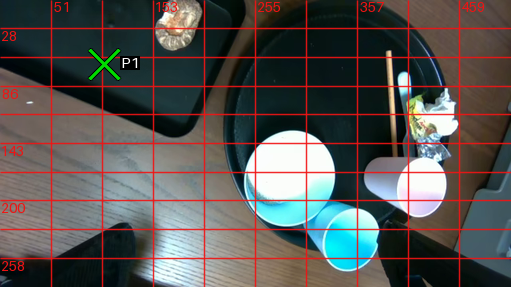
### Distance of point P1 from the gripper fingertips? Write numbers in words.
Twelve inches.

